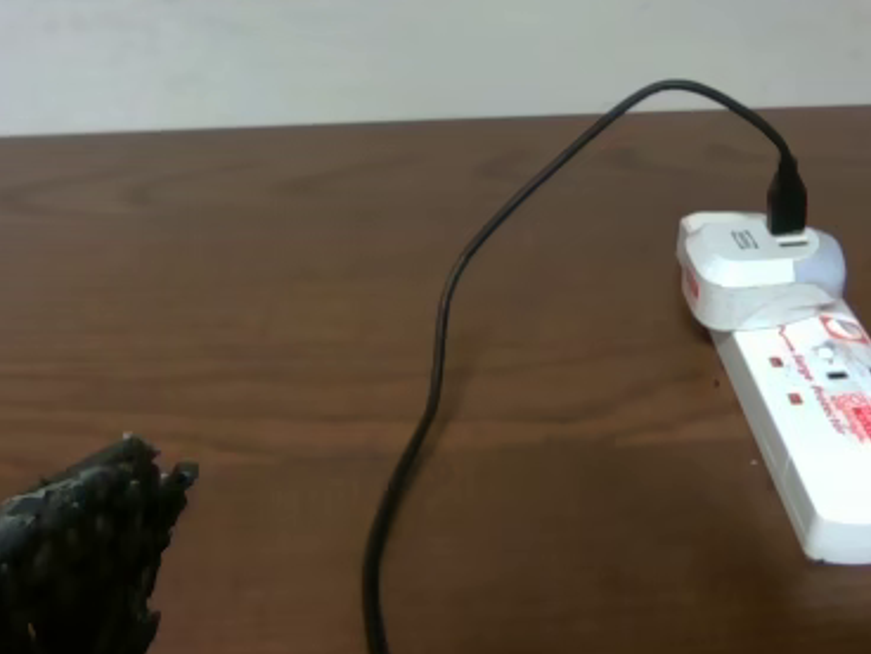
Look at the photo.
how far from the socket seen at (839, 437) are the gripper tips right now 228 millimetres.
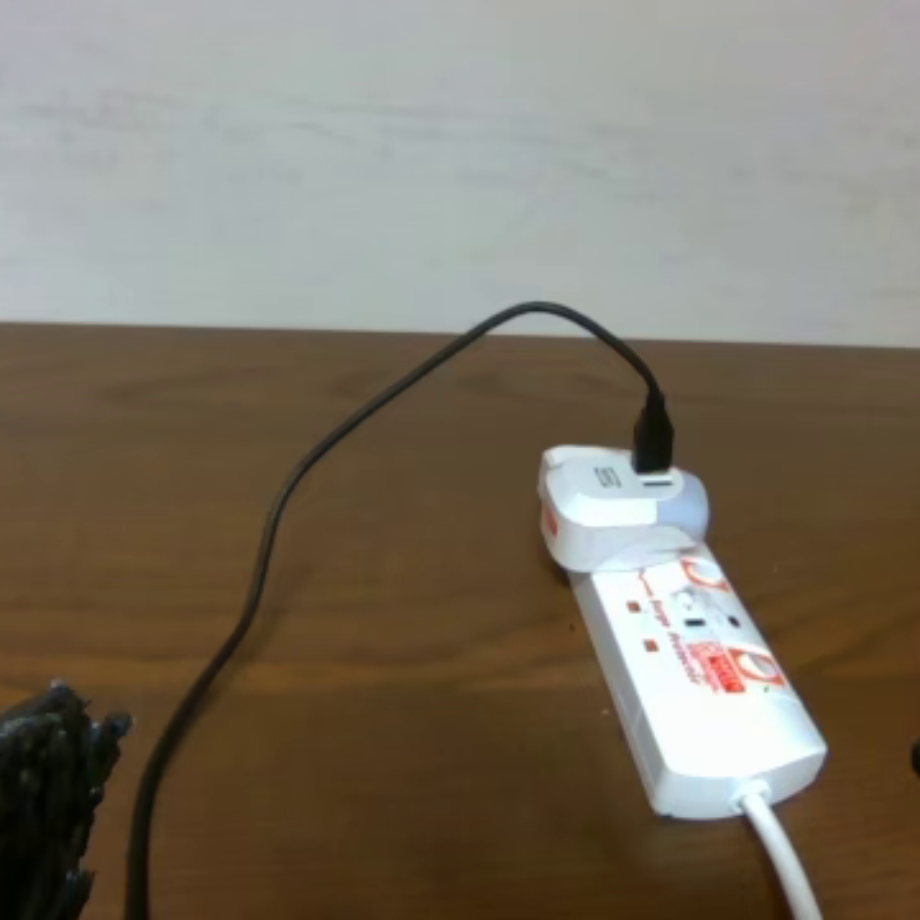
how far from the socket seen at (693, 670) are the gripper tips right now 227 millimetres.
